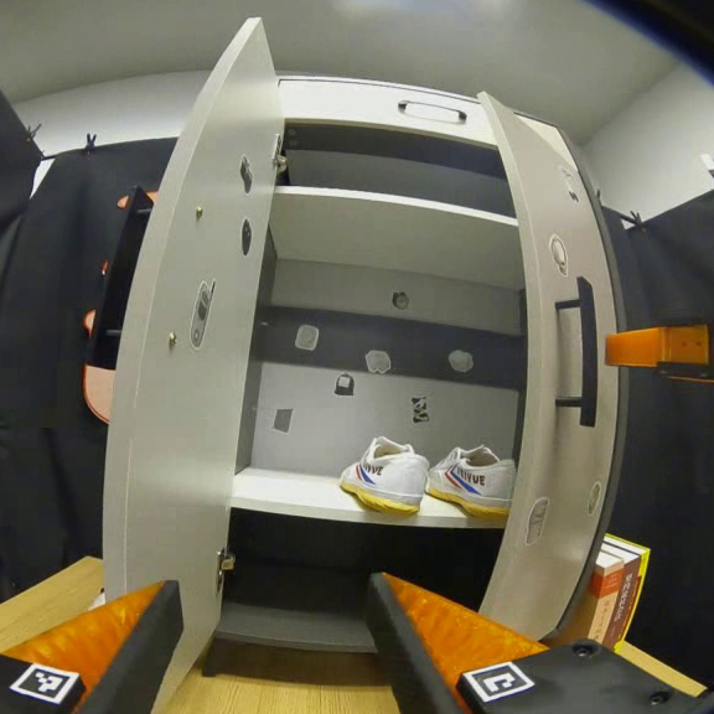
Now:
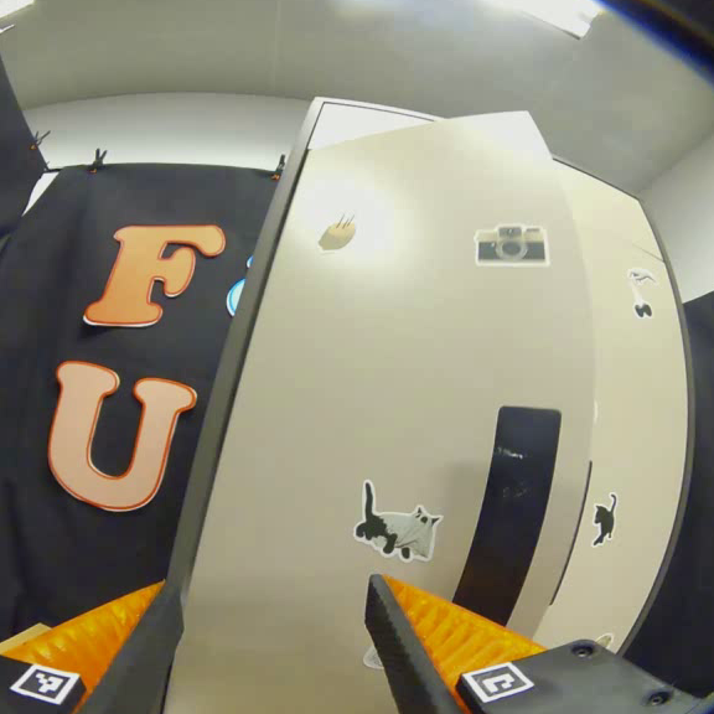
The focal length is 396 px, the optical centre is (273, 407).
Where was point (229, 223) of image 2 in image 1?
hidden
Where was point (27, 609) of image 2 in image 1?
[72, 551]
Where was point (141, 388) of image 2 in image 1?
hidden
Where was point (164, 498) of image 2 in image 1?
hidden
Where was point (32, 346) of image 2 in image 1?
[56, 309]
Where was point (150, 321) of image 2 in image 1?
hidden
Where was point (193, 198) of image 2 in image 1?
hidden
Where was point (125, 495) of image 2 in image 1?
hidden
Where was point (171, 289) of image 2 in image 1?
hidden
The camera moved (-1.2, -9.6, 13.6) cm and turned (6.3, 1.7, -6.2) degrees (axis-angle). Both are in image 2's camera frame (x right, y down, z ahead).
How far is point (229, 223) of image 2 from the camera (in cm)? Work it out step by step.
Match in image 1: hidden, so can't triangulate
Depth by eye ≈ 84.1 cm
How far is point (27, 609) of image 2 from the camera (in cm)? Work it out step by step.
Match in image 1: (72, 551)
Lens distortion: too large to triangulate
Depth by eye ≈ 75.0 cm
